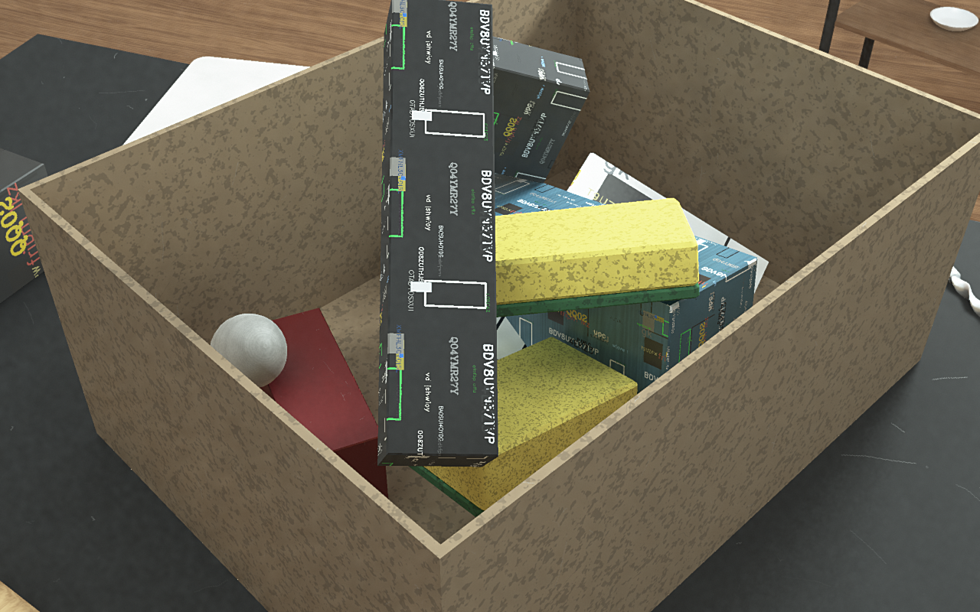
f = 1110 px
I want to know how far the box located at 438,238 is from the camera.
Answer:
Approx. 46.9 centimetres.
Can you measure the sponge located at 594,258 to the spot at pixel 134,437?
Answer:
Approx. 26.5 centimetres.
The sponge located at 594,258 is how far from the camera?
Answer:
Approx. 50.6 centimetres.
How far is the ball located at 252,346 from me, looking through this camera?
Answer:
Approx. 56.6 centimetres.
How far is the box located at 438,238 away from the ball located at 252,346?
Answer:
Approx. 14.7 centimetres.
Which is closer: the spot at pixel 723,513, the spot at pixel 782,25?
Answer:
The spot at pixel 723,513.
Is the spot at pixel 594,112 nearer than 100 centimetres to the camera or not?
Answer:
Yes.
